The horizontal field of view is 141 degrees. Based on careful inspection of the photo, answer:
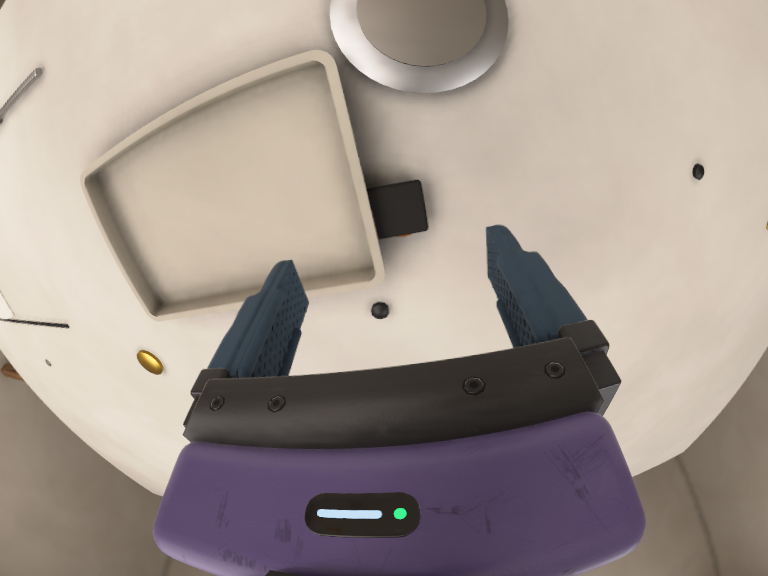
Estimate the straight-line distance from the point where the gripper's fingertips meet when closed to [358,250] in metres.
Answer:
0.09

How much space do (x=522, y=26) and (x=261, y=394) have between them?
0.24 metres

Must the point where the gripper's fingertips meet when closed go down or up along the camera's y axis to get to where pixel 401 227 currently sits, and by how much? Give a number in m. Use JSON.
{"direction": "up", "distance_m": 0.031}

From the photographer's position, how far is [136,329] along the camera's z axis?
302mm

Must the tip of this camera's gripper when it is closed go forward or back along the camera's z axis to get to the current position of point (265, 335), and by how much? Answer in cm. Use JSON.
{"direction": "back", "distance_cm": 4.5}

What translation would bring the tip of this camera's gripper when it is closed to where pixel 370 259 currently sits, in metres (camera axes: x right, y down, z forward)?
(-0.014, -0.011, 0.086)

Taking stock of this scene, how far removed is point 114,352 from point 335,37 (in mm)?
484

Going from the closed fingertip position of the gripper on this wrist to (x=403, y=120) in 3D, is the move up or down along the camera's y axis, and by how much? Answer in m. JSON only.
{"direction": "up", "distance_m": 0.099}

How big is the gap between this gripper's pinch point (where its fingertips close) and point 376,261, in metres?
0.06

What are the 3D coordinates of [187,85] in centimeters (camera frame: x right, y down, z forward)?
(-14.3, -14.7, 16.2)

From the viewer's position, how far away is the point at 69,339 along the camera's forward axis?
1.088 feet

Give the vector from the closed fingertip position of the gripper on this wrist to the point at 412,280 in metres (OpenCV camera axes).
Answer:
(0.020, 0.004, 0.102)

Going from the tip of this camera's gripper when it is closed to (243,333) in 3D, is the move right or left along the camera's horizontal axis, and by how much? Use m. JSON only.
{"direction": "left", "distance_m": 0.055}

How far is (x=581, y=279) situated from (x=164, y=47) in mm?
402

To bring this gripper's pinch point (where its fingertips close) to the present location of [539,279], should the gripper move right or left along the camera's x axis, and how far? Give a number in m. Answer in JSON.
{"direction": "right", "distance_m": 0.049}

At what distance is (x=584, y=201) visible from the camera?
8.21 inches

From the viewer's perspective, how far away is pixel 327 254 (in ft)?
0.78

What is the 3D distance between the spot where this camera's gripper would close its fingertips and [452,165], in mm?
98

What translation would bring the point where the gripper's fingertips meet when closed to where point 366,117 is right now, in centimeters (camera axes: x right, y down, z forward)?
(-1.5, -10.1, 3.0)

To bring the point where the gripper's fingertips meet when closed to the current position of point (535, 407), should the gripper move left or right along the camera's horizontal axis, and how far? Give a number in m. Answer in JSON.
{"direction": "right", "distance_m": 0.025}
